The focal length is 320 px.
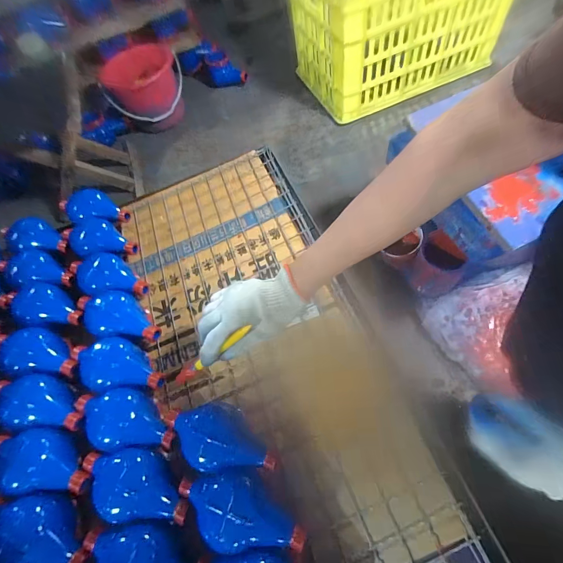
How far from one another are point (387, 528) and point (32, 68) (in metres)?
1.302

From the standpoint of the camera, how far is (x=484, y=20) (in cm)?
77.1

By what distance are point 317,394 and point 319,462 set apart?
92 millimetres

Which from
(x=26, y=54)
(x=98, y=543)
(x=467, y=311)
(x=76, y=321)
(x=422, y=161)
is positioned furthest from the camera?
(x=26, y=54)

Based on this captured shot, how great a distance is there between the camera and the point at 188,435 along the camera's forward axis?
16.24 inches

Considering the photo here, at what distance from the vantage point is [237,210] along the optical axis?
26.06 inches

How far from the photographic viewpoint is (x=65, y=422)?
46.1cm

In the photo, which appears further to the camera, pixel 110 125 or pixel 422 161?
pixel 110 125

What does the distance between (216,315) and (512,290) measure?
21.57 inches

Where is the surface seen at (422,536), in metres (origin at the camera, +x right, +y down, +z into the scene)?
(0.170, 0.306, 0.388)

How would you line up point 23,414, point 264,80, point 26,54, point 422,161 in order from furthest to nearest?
1. point 264,80
2. point 26,54
3. point 23,414
4. point 422,161

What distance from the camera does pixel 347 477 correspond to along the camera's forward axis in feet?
1.416

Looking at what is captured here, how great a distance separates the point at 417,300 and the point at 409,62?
2.029 ft

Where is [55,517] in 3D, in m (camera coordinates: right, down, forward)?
(-0.282, 0.294, 0.403)

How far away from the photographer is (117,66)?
94.8 centimetres

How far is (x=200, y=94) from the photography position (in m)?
1.046

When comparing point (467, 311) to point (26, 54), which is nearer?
point (467, 311)

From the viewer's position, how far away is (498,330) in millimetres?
573

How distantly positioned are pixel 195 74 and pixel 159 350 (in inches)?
36.11

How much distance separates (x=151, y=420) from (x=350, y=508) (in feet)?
0.941

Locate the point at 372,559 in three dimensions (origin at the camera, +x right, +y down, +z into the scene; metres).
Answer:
(0.109, 0.332, 0.387)

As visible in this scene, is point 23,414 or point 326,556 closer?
point 326,556

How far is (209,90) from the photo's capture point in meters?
1.055
